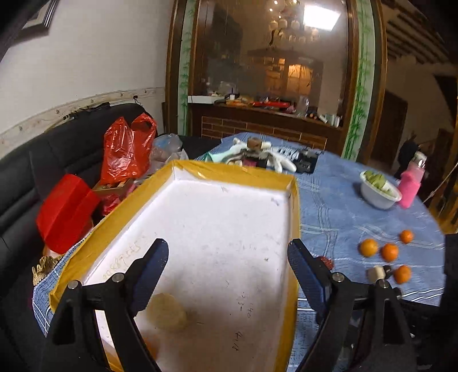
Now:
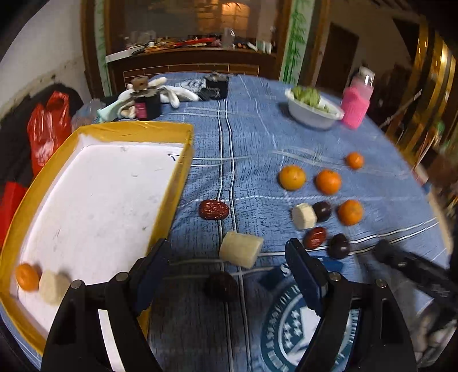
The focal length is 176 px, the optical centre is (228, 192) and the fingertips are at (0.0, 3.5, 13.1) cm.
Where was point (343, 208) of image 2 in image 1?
[398, 271]
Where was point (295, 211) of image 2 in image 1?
[371, 270]
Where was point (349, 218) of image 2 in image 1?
[401, 278]
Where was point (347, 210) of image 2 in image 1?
[400, 273]
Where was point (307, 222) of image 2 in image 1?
[379, 277]
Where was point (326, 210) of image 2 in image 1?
[389, 271]
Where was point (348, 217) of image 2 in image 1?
[400, 278]
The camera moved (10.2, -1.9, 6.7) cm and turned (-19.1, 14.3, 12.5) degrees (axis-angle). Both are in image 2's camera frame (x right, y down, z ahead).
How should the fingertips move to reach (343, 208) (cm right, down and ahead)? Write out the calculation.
In image 1: (398, 271)
Lens distortion: too large to triangulate
Estimated depth ≈ 18.7 cm
Right of the camera ≈ 14.5 cm
Down from the camera ≈ 1.9 cm
From the fingertips = (right, down, depth) - fingertips = (14.5, 1.9, 18.7) - (0.0, 3.5, 13.1) = (14.5, -1.6, 5.6) cm
Between the fingers? no
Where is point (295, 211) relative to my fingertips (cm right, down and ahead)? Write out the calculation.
In image 1: (371, 270)
Lens distortion: too large to triangulate
Estimated depth ≈ 18.0 cm
Right of the camera ≈ 7.3 cm
Down from the camera ≈ 2.0 cm
From the fingertips = (right, down, depth) - fingertips = (7.3, 2.0, 18.0) - (0.0, 3.5, 13.1) = (7.3, -1.5, 4.9) cm
Between the fingers? no
